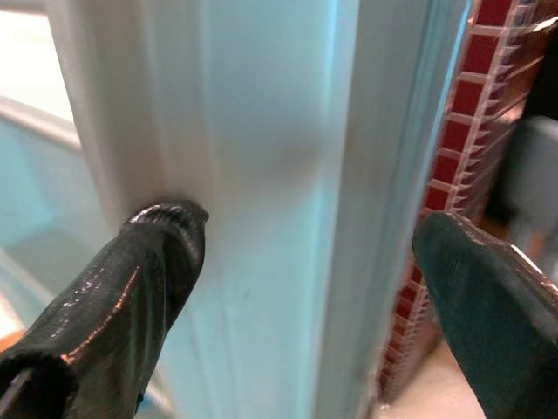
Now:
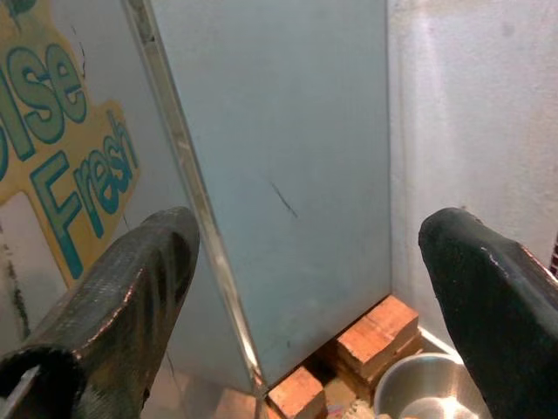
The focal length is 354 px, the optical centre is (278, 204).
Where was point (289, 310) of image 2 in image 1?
hidden
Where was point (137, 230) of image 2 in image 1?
on the gripper
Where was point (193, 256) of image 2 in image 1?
on the gripper
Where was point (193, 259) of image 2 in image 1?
on the gripper
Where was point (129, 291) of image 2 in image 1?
on the gripper
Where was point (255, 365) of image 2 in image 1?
hidden
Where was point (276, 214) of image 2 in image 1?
hidden
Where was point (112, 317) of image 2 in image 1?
on the gripper
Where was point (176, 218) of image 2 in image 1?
on the gripper
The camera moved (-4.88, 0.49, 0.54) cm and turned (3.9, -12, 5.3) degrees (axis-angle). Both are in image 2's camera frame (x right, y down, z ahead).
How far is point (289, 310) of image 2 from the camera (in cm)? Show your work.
Same point in image 1: hidden, so can't triangulate
Estimated depth ≈ 67.2 cm
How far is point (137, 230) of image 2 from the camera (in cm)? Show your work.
Same point in image 1: it moves with the camera, so can't triangulate
Estimated depth ≈ 8.2 cm
